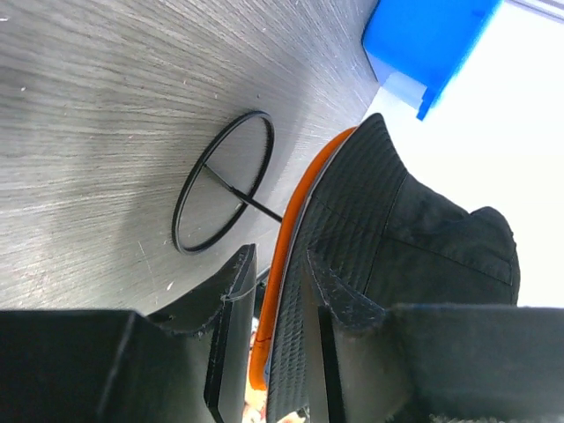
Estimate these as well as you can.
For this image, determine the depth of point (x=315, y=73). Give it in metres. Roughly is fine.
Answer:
0.36 metres
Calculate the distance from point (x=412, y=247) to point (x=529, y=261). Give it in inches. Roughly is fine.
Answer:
30 inches
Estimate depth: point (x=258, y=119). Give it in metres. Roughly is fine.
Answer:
0.30 metres
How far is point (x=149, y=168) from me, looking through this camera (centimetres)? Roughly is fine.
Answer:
20 centimetres
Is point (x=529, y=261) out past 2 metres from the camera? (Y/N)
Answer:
N
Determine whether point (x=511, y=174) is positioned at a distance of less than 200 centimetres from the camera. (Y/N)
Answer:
Y
